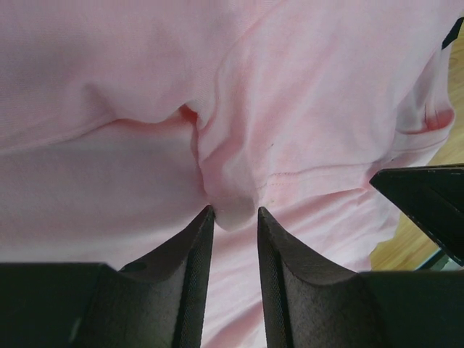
> Going 100 millimetres along the direction the fingers point: short of the pink cloth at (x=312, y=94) still? Write 1 for yes and 0 for no.
0
> Which way must you shift to be aligned with the pink cloth: left or right? Reply in plain English.
Going by the photo, right.
